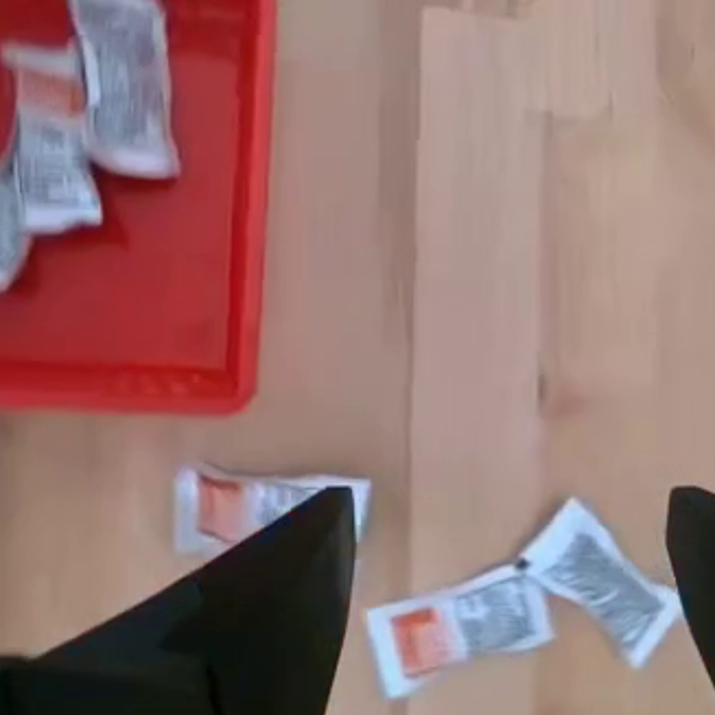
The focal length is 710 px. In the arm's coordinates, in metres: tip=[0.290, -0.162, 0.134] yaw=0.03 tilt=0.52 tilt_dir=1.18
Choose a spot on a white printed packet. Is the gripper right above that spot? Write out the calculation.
White printed packet: pixel (134, 110)
Going straight down, the gripper lands at: (393, 504)
Gap right in the picture: about -0.086 m
Gap up in the picture: about 0.125 m
Picture right, in the arm's axes = (cos(yaw), sin(yaw)) = (cos(0.03), sin(0.03)) = (1.000, 0.030)
Picture up, in the arm's axes = (-sin(yaw), cos(yaw)) = (-0.030, 1.000)
Move = gap right * picture right + gap up * picture up = -0.086 * (1.000, 0.030) + 0.125 * (-0.030, 1.000) = (-0.090, 0.122) m
Target = tip + move = (0.290, -0.162) + (-0.090, 0.122) = (0.200, -0.040) m
Length of the move = sqrt((-0.090)^2 + 0.122^2) = 0.152 m
Lined up (within 0.02 m)? 0.152 >= 0.02, so no
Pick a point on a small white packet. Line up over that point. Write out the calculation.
Small white packet: pixel (576, 565)
Going straight down, the gripper lands at: (393, 504)
Gap right in the picture: about 0.067 m
Gap up in the picture: about -0.023 m
Picture right, in the arm's axes = (cos(yaw), sin(yaw)) = (cos(0.03), sin(0.03)) = (1.000, 0.030)
Picture up, in the arm's axes = (-sin(yaw), cos(yaw)) = (-0.030, 1.000)
Move = gap right * picture right + gap up * picture up = 0.067 * (1.000, 0.030) + (-0.023) * (-0.030, 1.000) = (0.068, -0.021) m
Target = tip + move = (0.290, -0.162) + (0.068, -0.021) = (0.358, -0.183) m
Length of the move = sqrt(0.068^2 + (-0.021)^2) = 0.071 m
Lined up before the move (within 0.02 m)? 0.071 >= 0.02, so no
